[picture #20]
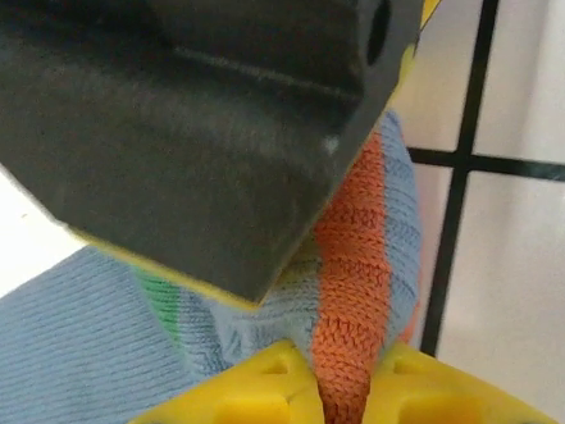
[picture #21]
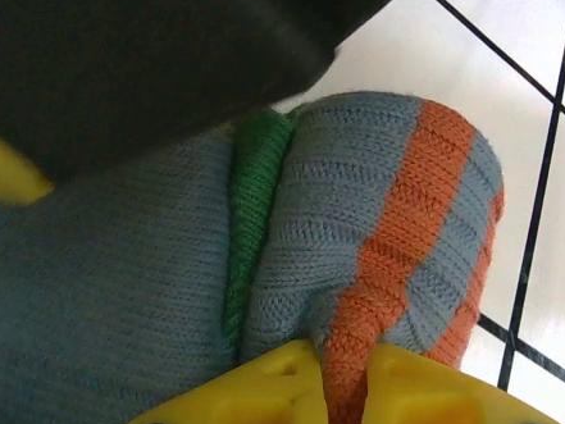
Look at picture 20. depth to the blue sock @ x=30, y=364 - 15.6 centimeters
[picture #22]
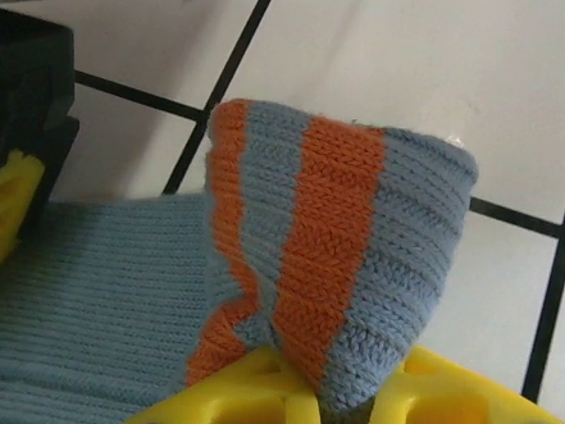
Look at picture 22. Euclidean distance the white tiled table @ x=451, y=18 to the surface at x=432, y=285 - 9.4 centimeters
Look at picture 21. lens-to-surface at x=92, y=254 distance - 9.8 centimeters
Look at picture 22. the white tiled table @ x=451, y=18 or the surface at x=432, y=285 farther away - the white tiled table @ x=451, y=18
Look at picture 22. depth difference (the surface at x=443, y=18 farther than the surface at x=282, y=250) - 5.9 centimeters
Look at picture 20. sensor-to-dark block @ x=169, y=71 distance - 4.6 centimeters
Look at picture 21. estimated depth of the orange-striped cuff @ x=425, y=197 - 8.9 centimeters
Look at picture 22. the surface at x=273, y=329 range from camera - 8.6 centimeters
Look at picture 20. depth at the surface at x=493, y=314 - 10.3 centimeters
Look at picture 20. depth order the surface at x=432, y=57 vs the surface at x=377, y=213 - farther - the surface at x=432, y=57
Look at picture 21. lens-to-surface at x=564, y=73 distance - 19.8 centimeters
